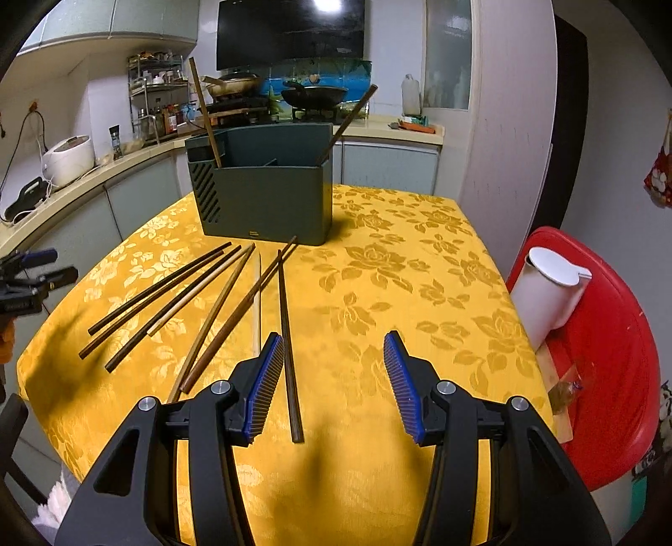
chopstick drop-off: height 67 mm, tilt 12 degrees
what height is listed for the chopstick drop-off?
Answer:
the height listed is 67 mm.
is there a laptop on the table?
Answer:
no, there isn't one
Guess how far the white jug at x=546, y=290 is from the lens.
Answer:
37.3 cm
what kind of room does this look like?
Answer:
it looks like a kitchen, with cabinets, a counter and pans on a stove.
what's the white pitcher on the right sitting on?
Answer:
a red chair
